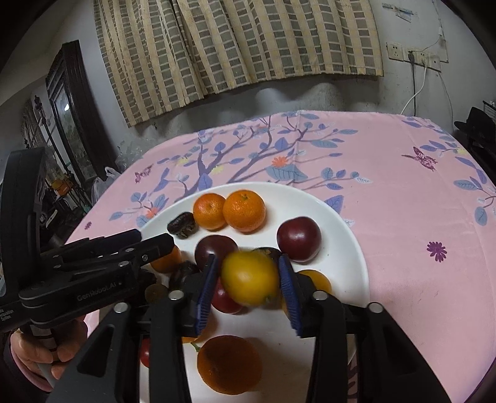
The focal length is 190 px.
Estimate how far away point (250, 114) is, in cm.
87.3
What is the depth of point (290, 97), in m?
0.767
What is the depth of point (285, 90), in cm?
74.7
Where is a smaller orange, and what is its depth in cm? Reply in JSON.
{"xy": [207, 207], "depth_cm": 21.2}
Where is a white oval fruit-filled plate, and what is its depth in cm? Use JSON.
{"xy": [286, 356], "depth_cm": 10.7}
